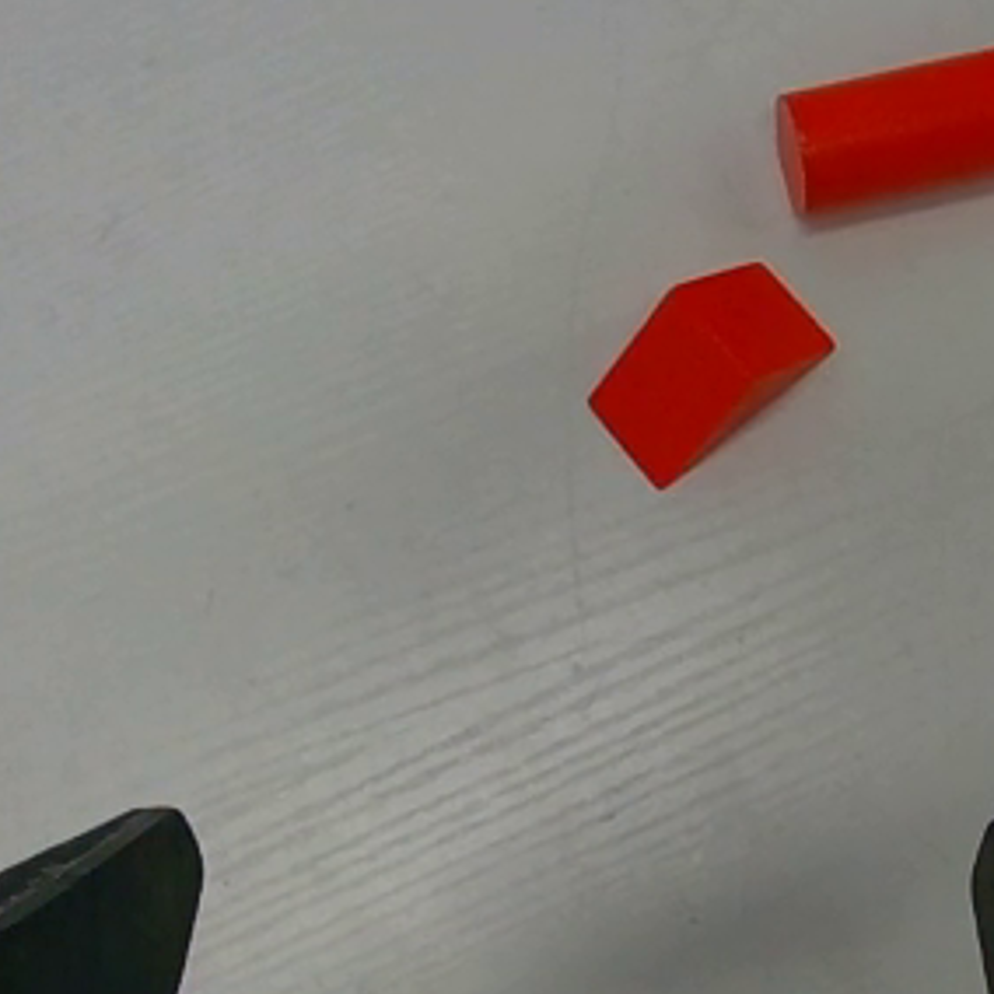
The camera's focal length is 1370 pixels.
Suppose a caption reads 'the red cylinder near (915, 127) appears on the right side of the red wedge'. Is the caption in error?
no

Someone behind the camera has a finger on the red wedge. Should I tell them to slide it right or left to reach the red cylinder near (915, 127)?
right

